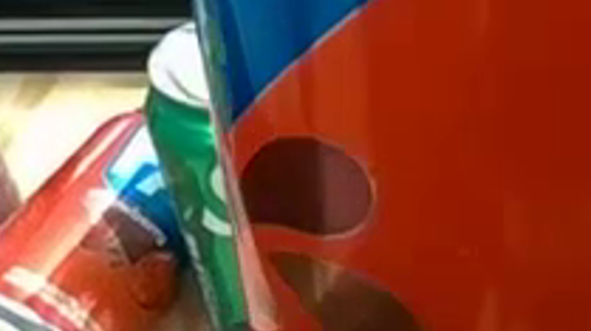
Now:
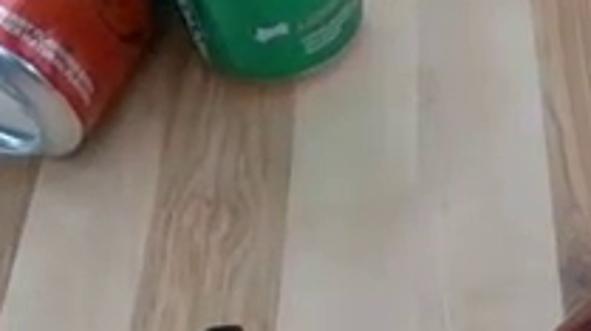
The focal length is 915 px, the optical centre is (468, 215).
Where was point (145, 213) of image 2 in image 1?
out of view
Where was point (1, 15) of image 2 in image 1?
[40, 285]
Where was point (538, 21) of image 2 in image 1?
hidden
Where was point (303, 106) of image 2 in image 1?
out of view
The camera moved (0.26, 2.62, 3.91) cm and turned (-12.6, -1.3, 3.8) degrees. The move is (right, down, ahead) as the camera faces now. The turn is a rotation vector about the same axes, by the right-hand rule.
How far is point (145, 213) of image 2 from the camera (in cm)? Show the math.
Same point in image 1: out of view, so can't triangulate
Estimated depth ≈ 30.3 cm
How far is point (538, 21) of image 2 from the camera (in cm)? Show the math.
Same point in image 1: hidden, so can't triangulate
Estimated depth ≈ 33.9 cm
